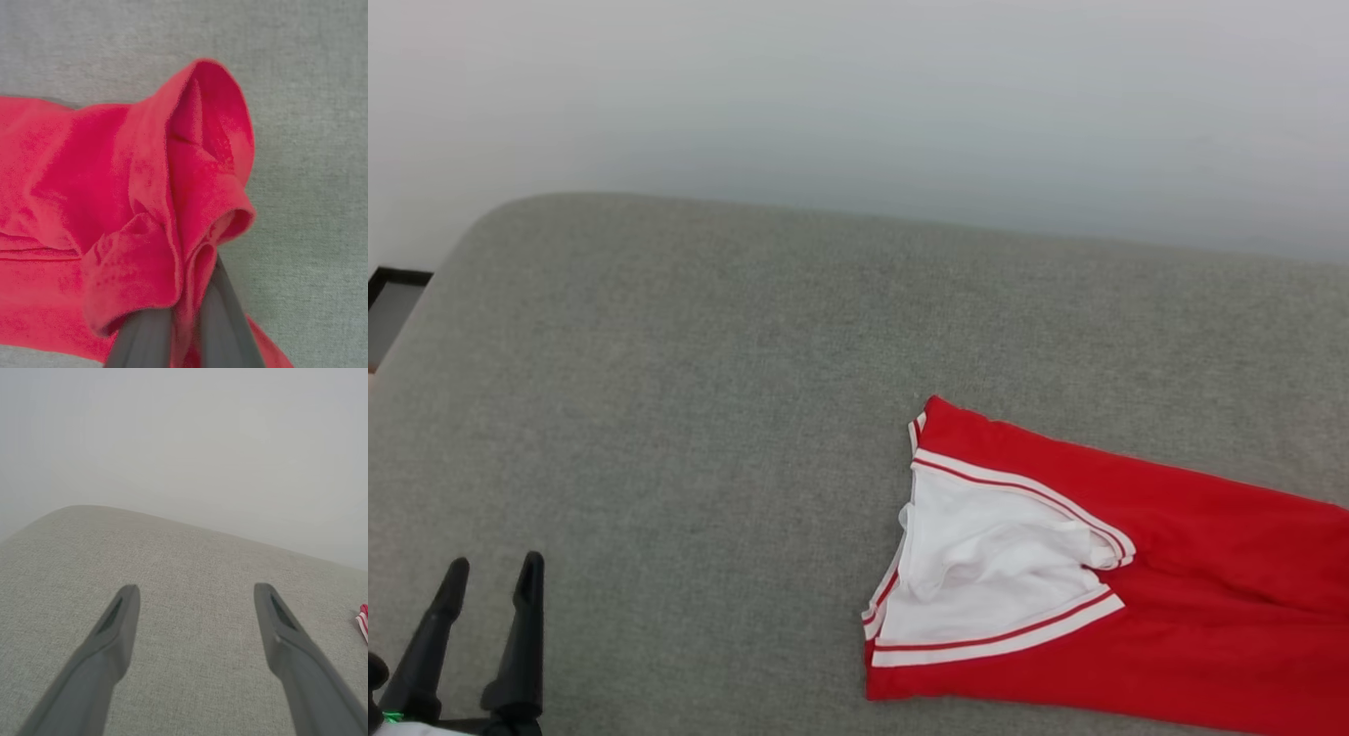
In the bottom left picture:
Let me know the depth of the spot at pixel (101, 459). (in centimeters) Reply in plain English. The camera sees the spot at pixel (101, 459) at a depth of 63.6 centimeters.
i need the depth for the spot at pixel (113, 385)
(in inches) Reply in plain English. In this image, the depth of the spot at pixel (113, 385) is roughly 21.7 inches.
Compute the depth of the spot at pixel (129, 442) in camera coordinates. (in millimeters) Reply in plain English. The spot at pixel (129, 442) appears at a camera distance of 607 millimeters.
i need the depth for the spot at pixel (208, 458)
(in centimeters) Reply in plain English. Along the camera's viewing axis, the spot at pixel (208, 458) is 59.7 centimeters out.
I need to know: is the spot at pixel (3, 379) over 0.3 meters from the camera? Yes.
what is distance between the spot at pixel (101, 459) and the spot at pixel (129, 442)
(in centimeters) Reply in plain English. The spot at pixel (101, 459) and the spot at pixel (129, 442) are 7.8 centimeters apart.
